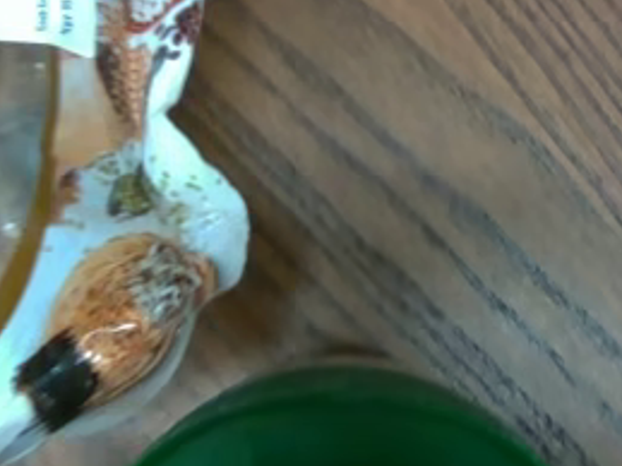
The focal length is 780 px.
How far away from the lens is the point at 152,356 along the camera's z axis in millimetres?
120

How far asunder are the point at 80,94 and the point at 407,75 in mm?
75

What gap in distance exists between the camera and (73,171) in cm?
12.4

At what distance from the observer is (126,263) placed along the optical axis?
0.12 meters

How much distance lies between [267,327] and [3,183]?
6.6cm

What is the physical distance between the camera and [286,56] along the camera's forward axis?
0.17m

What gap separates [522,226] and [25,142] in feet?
0.33

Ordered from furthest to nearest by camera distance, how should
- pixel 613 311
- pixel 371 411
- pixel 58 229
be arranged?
pixel 613 311 → pixel 58 229 → pixel 371 411

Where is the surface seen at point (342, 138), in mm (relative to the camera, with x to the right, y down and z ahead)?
(7, -20, 172)

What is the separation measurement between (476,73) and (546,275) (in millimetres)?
46

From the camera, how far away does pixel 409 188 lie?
170mm

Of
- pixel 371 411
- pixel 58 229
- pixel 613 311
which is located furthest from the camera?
pixel 613 311

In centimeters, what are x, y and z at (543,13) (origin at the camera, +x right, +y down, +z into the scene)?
(5.0, -4.7, 17.4)

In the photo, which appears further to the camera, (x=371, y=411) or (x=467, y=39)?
(x=467, y=39)

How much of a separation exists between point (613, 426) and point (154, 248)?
10.3 cm

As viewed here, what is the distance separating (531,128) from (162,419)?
0.333 ft

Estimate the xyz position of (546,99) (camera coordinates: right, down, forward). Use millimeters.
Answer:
(50, -28, 172)

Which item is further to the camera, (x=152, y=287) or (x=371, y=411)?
(x=152, y=287)

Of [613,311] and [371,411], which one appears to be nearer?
[371,411]

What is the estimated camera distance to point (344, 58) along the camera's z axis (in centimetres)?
17.5

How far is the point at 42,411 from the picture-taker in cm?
11.9

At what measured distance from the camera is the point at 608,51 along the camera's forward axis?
0.567 feet

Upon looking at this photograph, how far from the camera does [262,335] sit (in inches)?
6.60
